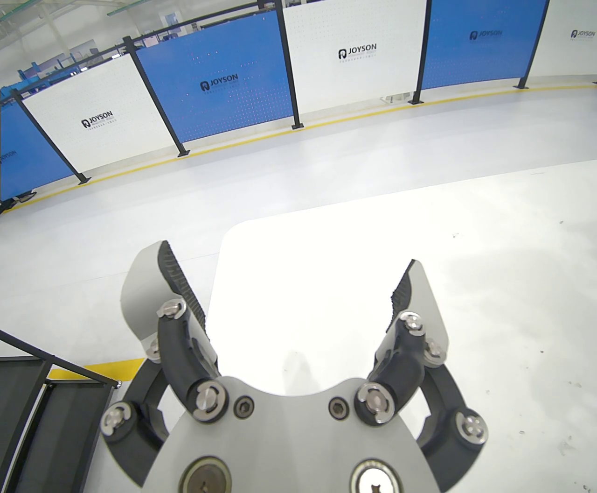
> which is nearer, the spot at [55, 158] or the spot at [105, 64]
Answer in JSON.
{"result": "spot at [105, 64]"}
> Using depth, how far is the spot at [127, 82] from the spot at [166, 78] (metres)? Answer in JSON.
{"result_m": 0.40}
> which of the spot at [302, 96] and the spot at [457, 375] does the camera see from farther away
Answer in JSON.
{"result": "spot at [302, 96]"}
> depth from camera for the spot at [140, 186]
Use metres. Answer in JSON.
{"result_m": 2.30}
> So is the spot at [166, 78] further from the camera than 1 meter, would you say? Answer in JSON.
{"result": true}
> Estimate how far the spot at [140, 186] lies from the spot at [55, 158] in the physical scene. Use metres. Answer in JSON.
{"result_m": 1.29}
> Any idea how far the spot at [105, 64] is from the spot at [302, 96] (metres)? Answer in JSON.
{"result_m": 2.05}
